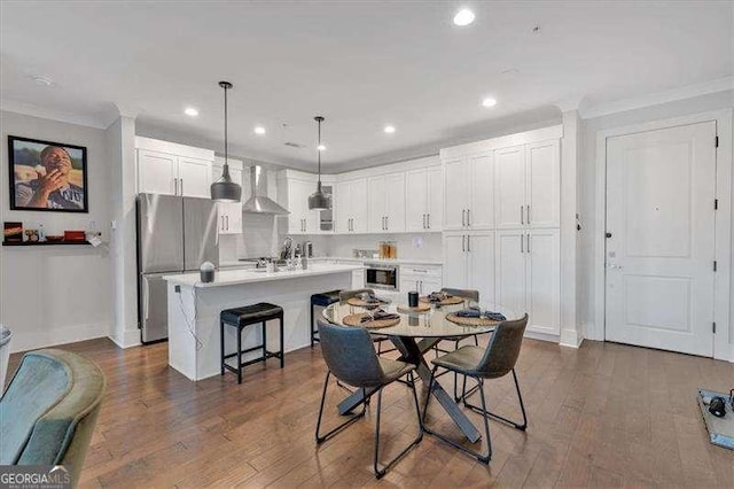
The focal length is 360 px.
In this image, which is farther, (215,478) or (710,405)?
(710,405)

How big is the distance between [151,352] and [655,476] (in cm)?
441

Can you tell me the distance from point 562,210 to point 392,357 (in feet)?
8.25

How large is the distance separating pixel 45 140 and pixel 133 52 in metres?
2.28

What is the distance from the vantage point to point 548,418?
2490 mm

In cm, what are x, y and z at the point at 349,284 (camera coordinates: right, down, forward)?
(-23, 51, 466)

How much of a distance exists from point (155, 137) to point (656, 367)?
6.30 m

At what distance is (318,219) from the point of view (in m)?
6.91

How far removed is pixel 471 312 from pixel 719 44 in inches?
115

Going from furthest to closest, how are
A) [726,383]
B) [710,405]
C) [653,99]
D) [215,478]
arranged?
[653,99]
[726,383]
[710,405]
[215,478]

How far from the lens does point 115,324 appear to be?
446 cm

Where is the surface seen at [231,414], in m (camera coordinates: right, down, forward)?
(-0.98, 1.23, 2.59)

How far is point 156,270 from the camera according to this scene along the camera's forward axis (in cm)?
430

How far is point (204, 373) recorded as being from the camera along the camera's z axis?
327 cm

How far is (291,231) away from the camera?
6473 millimetres

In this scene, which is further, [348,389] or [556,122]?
[556,122]

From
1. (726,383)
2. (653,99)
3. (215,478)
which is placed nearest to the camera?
(215,478)

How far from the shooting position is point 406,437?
2.27 meters

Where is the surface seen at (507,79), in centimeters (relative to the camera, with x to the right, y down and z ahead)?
(133, -155, 339)

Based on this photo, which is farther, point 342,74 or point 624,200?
point 624,200

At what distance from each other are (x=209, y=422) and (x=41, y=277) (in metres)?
3.23

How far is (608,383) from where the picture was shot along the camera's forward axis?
9.98 ft

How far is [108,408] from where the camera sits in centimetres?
269
